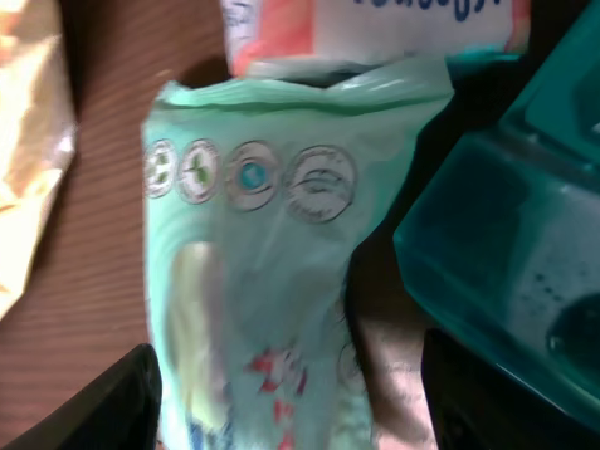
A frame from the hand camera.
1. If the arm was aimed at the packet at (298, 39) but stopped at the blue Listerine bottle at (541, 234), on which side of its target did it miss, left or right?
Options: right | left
right
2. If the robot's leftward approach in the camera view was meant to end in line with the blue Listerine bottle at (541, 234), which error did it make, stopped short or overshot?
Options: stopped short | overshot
overshot
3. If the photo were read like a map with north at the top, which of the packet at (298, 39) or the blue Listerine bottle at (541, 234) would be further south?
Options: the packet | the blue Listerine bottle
the blue Listerine bottle
